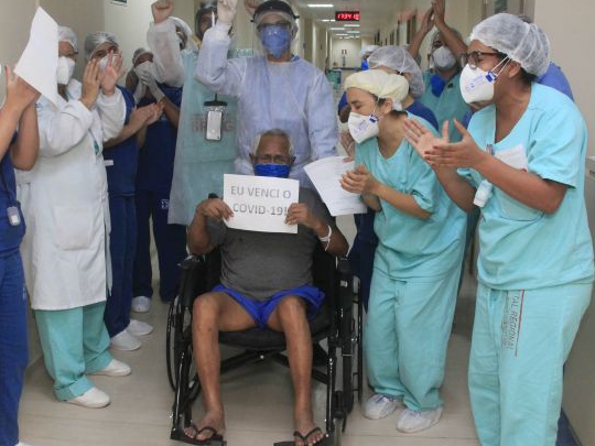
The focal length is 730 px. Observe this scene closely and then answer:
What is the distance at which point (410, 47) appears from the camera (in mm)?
4095

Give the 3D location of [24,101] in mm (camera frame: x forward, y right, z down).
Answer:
(1998, -766, -341)

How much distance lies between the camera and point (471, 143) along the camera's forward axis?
1.85m

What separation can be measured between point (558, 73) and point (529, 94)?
0.46 meters

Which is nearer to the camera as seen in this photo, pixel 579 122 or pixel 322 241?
pixel 579 122

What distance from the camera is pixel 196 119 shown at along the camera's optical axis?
3.49 metres

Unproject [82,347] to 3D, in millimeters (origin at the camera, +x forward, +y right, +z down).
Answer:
(2831, -858, 496)

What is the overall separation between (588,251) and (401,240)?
730 millimetres

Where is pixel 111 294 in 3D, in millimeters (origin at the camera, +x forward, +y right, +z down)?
(3270, -851, 328)

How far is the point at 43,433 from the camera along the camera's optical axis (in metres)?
2.59

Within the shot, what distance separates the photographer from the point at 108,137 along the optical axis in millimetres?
2973

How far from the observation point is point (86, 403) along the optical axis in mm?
2797

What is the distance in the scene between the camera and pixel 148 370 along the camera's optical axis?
3177 millimetres

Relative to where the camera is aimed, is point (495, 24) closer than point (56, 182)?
Yes

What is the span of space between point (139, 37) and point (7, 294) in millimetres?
2628

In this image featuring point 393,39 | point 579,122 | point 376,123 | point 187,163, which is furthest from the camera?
point 393,39

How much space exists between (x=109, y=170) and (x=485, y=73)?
5.99 ft

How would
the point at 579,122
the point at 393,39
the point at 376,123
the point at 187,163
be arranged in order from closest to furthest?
the point at 579,122 → the point at 376,123 → the point at 187,163 → the point at 393,39

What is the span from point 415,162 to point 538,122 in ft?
2.15

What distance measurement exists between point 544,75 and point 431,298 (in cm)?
85

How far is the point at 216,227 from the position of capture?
2656 millimetres

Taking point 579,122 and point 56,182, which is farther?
point 56,182

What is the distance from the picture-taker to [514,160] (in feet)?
6.37
